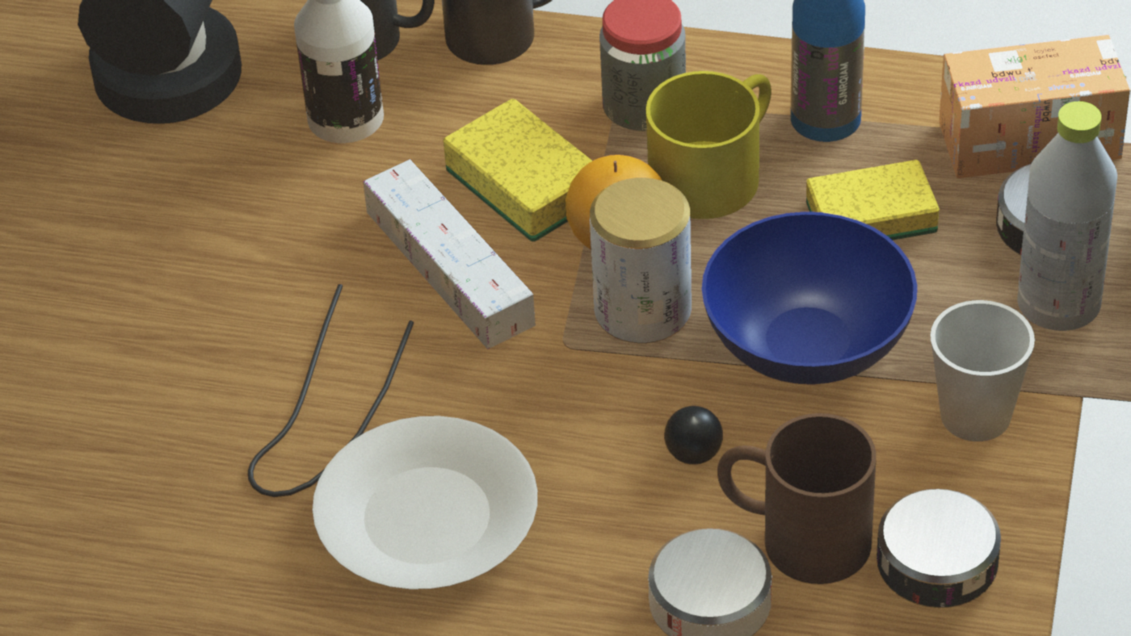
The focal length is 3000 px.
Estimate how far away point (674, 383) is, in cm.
223.5
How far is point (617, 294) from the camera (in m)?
2.226
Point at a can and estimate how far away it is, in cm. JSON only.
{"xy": [641, 260], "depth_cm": 219.3}
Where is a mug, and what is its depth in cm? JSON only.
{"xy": [810, 520], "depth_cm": 204.9}
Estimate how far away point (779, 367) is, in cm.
216.9
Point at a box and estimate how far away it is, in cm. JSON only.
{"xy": [1026, 100], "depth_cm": 232.0}
